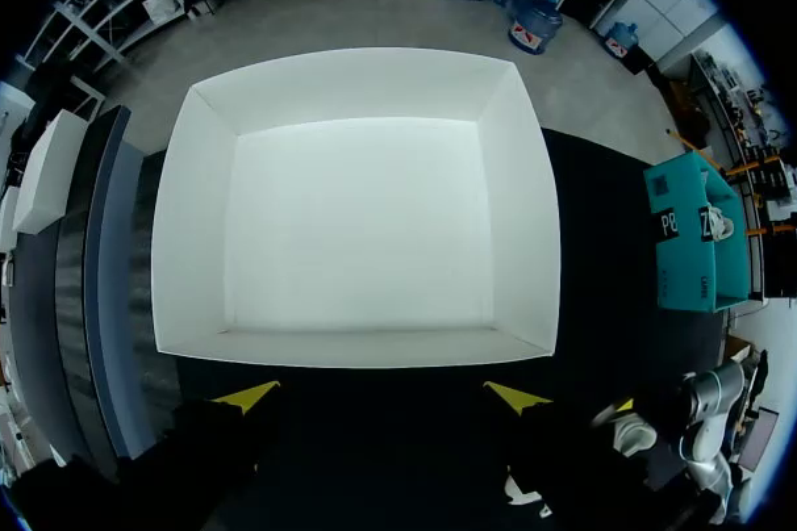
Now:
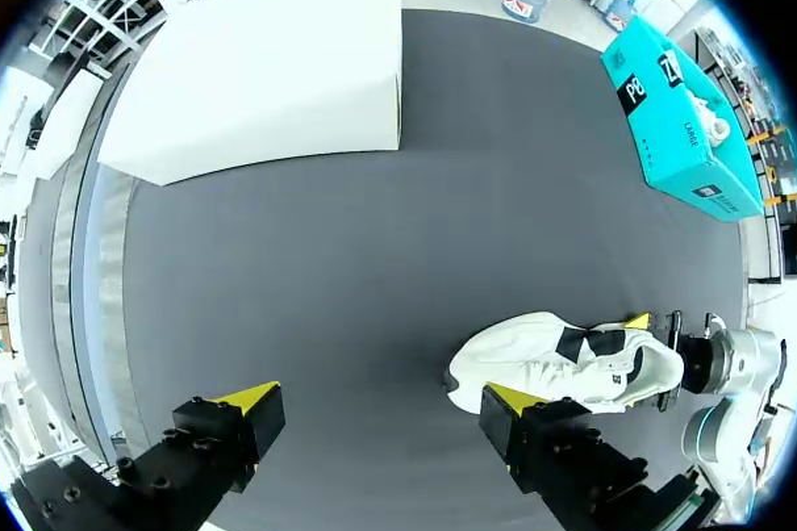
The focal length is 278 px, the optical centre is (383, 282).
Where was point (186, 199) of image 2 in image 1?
hidden
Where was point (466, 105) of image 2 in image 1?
hidden
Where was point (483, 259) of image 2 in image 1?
hidden
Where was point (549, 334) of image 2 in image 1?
hidden
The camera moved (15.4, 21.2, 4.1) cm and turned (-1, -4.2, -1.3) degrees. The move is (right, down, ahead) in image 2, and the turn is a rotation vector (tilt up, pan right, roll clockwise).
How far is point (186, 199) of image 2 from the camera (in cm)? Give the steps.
Match in image 1: hidden, so can't triangulate
Depth ≈ 31.6 cm
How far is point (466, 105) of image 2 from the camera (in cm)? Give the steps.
Match in image 1: hidden, so can't triangulate
Depth ≈ 28.8 cm
